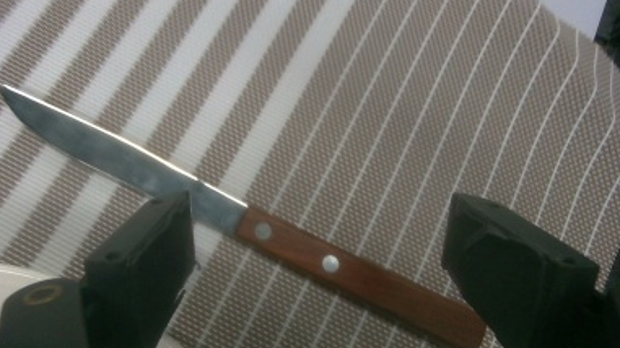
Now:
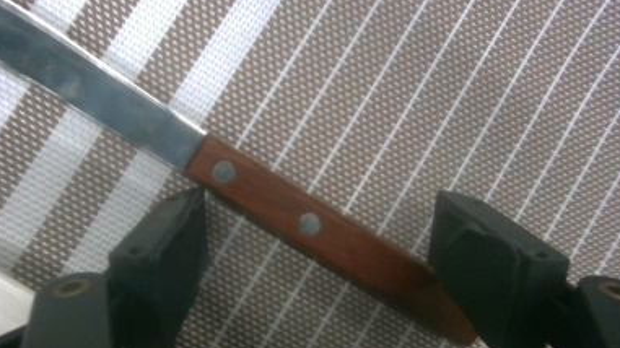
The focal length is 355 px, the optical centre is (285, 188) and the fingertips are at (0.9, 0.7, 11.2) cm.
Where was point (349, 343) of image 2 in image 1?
out of view
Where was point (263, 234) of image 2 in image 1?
[294, 279]
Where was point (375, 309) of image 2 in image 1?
[389, 335]
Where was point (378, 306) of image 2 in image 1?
[392, 332]
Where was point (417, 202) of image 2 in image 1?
[411, 245]
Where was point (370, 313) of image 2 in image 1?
[386, 338]
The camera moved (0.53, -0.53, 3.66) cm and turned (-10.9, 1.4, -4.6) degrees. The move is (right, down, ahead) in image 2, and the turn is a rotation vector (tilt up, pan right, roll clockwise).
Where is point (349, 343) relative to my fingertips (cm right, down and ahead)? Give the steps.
In image 1: out of view, so can't triangulate
Depth by eye ≈ 11.8 cm
Right of the camera = (x - centre x) · depth / focal length = (349 - 285) · 11.8 / 355 = 2.1 cm
Down from the camera = (y - centre y) · depth / focal length = (343 - 188) · 11.8 / 355 = 5.2 cm
Offset = (right, down, depth) - fingertips = (2.1, 5.2, 11.8) - (0.9, 0.7, 11.2) = (1.2, 4.5, 0.6) cm
Between the fingers? no
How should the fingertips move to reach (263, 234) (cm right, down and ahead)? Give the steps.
In image 1: (294, 279)
Lens distortion: small
With the camera's turn undone = (294, 279) rotated by (10.9, -1.4, 4.6) degrees = (281, 210)
Disparity in y = 210 - 234 = -24 px
Pixels from centre = 210 - 188 = 22 px
Depth = (focal length · move down - pixels from centre · move ahead) / disparity = (355 · (-0.53) - 22 · 3.66) / (-24) = (-188.15 - 80.52) / (-24) = -268.67 / (-24) = 11.2 cm
Right of the camera = (x - centre x) · depth / focal length = (263 - 285) · 11.2 / 355 = -0.7 cm
Down from the camera = (y - centre y) · depth / focal length = (234 - 188) · 11.2 / 355 = 1.5 cm
Offset = (right, down, depth) - fingertips = (-0.7, 1.5, 11.2) - (0.9, 0.7, 11.2) = (-1.6, 0.8, 0.0) cm
Between the fingers? yes
